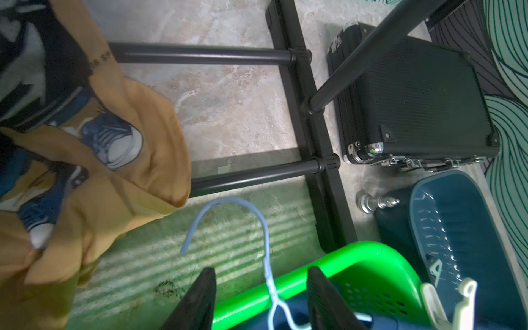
Bucketing x into two bins where bin 0 is the right half, which does the part of the black case at (413, 116) fall in, column 1 or column 0?
=> Column 0
Is the black case at (413, 116) neither right of the centre nor in the exact middle of the photo?
=> No
